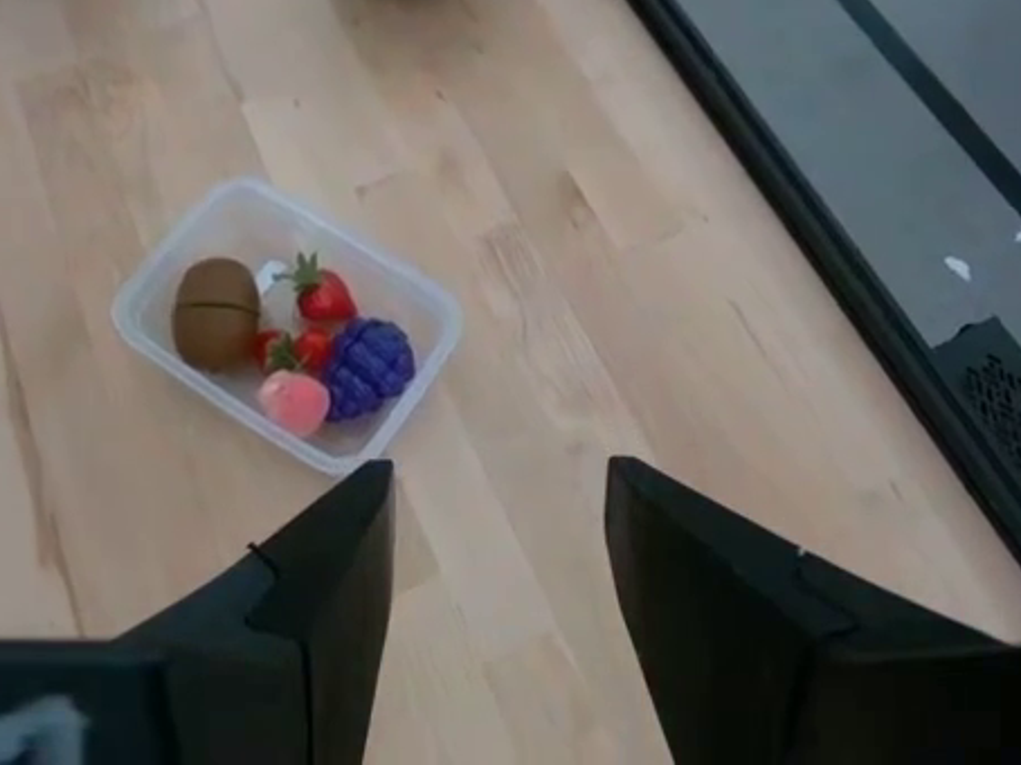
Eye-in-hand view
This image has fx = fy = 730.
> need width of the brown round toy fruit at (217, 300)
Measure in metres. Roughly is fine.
0.05m.
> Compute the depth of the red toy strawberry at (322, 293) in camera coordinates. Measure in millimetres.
428mm.
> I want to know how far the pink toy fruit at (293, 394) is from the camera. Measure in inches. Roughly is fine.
15in.
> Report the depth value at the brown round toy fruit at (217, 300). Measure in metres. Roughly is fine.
0.40m.
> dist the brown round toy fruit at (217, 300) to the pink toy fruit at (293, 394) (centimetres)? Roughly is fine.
7cm.
